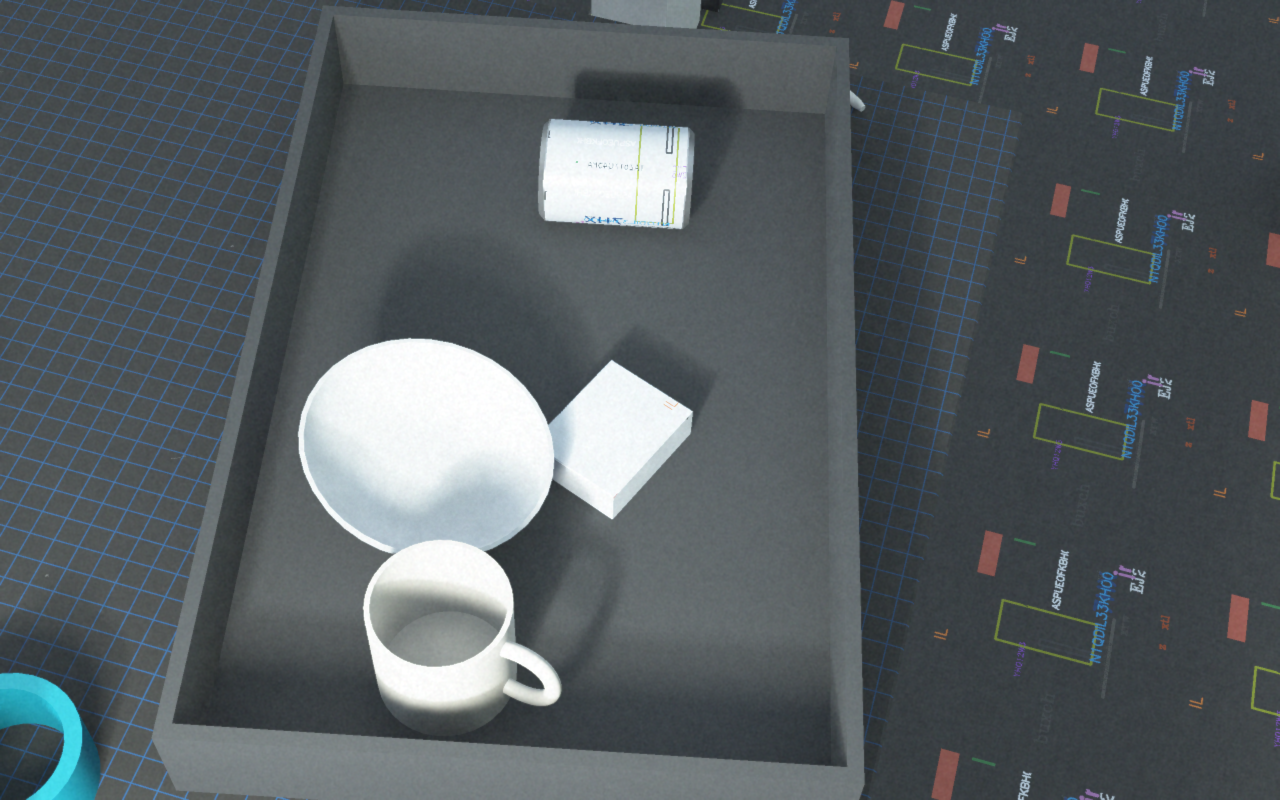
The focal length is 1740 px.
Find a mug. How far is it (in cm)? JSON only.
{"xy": [448, 627], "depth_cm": 109.4}
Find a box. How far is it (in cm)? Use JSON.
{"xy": [615, 438], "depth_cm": 115.2}
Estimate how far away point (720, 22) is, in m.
2.77
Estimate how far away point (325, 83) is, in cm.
130.0
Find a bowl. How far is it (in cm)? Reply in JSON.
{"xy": [425, 446], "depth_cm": 113.5}
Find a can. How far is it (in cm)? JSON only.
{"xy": [616, 173], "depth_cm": 123.9}
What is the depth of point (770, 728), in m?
1.07
